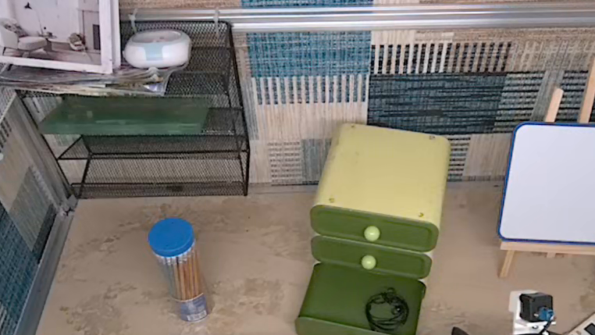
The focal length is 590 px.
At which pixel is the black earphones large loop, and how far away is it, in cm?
(369, 304), 103.5 cm
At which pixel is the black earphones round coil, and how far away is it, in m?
(385, 309), 1.033 m
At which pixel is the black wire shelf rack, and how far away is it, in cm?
(189, 139), 116.8 cm
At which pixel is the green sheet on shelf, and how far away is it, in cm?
(66, 118), 102.2 cm
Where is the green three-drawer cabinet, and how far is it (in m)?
(375, 213), 0.889 m
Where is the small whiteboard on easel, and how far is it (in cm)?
(571, 188), 99.6 cm
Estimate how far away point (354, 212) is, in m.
0.89
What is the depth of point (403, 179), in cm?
94.4
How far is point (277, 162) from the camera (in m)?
1.22
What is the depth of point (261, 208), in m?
1.22
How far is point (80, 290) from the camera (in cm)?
108.6
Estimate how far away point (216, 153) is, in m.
1.17
